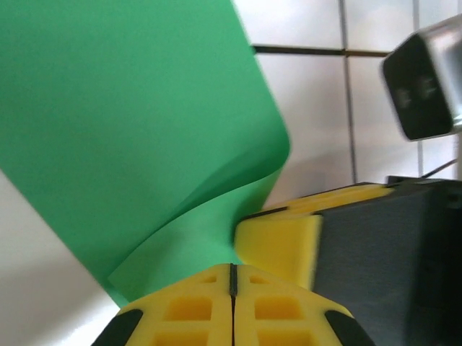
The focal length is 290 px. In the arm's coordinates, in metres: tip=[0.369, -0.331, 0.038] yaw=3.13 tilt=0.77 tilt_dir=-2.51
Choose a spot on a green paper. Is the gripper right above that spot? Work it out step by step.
Green paper: at (141, 126)
Spot straight below the gripper: (194, 258)
Gap right in the picture ≈ -0.022 m
Gap up in the picture ≈ 0.051 m
Picture right, in the arm's axes = (cos(yaw), sin(yaw)) = (cos(3.13), sin(3.13)) = (-1.000, 0.012)
Picture up, in the arm's axes = (-sin(yaw), cos(yaw)) = (-0.012, -1.000)
Move = gap right × picture right + gap up × picture up = -0.022 × (-1.000, 0.012) + 0.051 × (-0.012, -1.000) = (0.021, -0.051) m
New position = tip + move = (0.369, -0.331) + (0.021, -0.051) = (0.390, -0.382) m
Length of the move = √(0.021² + (-0.051)²) = 0.055 m
Lined up (within 0.02 m)? 0.055 ≥ 0.02, so no
